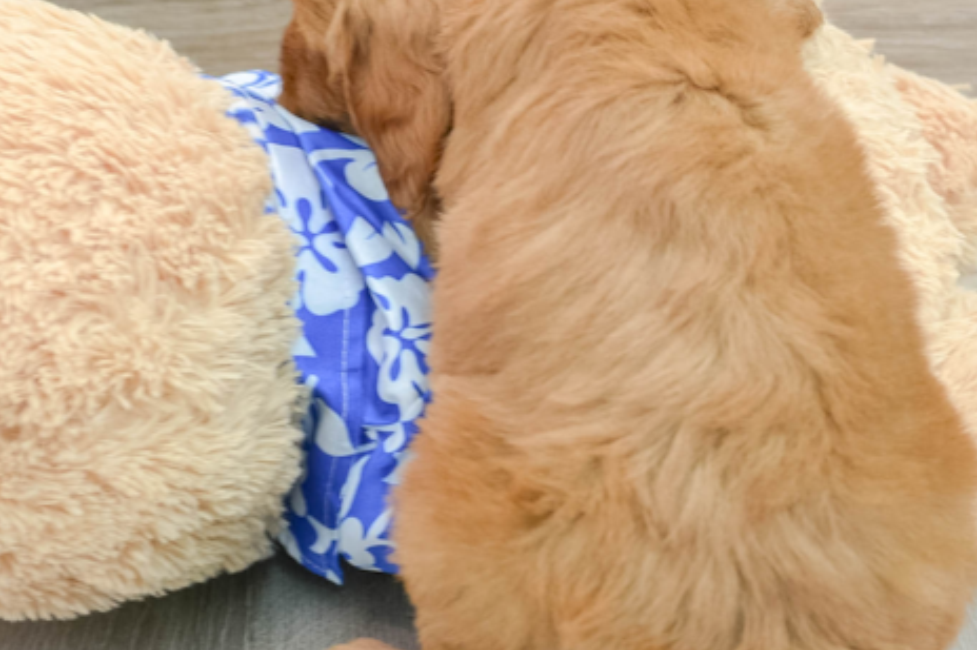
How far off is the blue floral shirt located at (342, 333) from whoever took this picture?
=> 0.424 metres.
